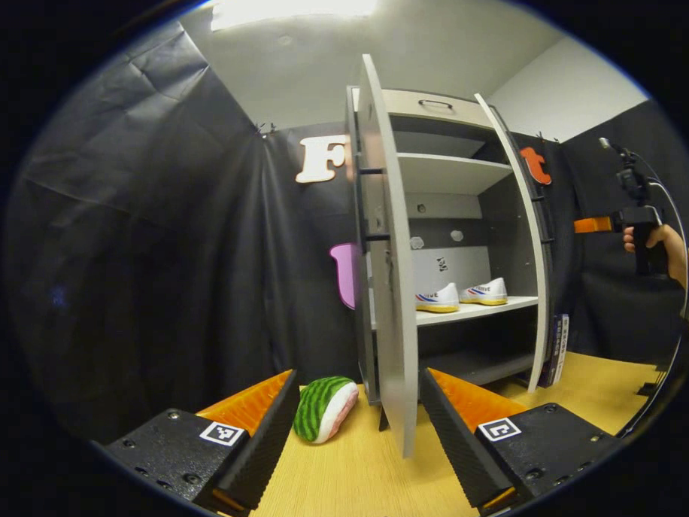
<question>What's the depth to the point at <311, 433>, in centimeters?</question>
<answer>37.4 cm.</answer>
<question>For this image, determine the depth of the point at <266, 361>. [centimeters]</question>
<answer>84.4 cm.</answer>
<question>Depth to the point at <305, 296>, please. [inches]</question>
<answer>36.8 in.</answer>
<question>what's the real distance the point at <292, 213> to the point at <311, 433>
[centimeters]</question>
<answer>89.0 cm.</answer>
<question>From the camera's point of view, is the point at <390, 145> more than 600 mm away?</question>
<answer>Nope.</answer>
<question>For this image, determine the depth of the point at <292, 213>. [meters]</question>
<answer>0.986 m.</answer>
